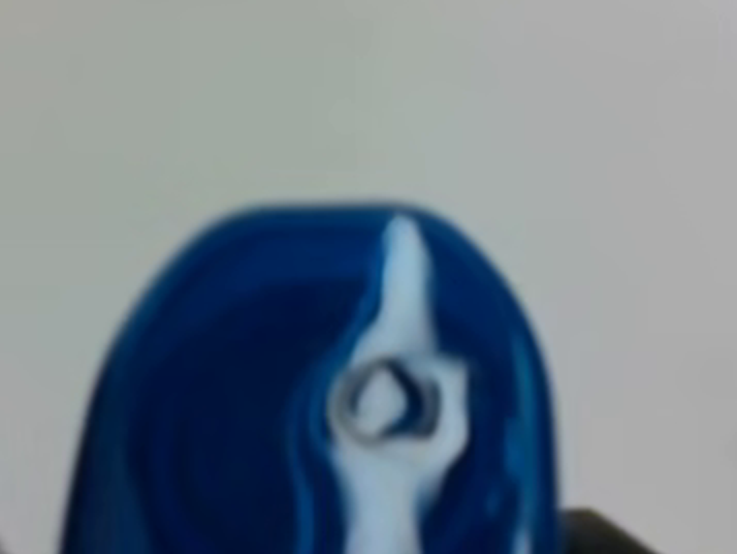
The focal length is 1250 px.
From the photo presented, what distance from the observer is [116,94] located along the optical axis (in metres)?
0.32

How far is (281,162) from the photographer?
0.995 ft

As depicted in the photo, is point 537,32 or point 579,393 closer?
point 579,393

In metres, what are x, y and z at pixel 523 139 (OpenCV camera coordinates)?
(0.038, -0.034, 0.309)

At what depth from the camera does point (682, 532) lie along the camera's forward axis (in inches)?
9.43

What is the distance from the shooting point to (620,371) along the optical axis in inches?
10.34

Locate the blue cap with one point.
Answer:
(323, 480)

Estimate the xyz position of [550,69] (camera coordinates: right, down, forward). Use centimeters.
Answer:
(4.7, -5.4, 32.9)

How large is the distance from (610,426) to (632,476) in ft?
0.04

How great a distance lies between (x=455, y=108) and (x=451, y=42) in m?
0.03

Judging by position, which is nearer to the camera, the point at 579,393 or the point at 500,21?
the point at 579,393

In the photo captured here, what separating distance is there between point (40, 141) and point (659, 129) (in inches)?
6.02

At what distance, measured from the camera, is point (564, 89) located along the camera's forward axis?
32.3 cm

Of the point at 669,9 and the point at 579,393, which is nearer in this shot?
the point at 579,393

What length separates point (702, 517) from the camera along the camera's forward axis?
24.2cm

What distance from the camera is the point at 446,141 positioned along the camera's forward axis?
308 mm

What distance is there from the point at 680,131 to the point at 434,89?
6.1cm

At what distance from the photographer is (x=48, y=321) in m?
0.27
